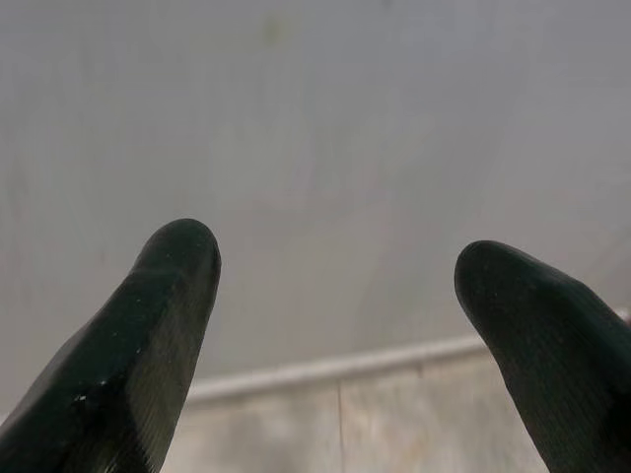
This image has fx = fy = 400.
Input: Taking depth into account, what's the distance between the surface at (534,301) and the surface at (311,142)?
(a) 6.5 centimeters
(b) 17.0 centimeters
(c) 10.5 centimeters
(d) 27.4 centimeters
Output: d
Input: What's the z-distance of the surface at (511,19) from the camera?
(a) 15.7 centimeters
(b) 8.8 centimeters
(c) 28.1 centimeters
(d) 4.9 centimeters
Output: c
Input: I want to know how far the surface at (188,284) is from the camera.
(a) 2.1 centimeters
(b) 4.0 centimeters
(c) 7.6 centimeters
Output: c
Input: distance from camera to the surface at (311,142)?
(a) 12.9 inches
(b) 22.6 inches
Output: a
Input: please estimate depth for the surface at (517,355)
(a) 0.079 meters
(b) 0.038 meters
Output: a
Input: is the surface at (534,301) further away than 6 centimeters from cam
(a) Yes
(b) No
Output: a
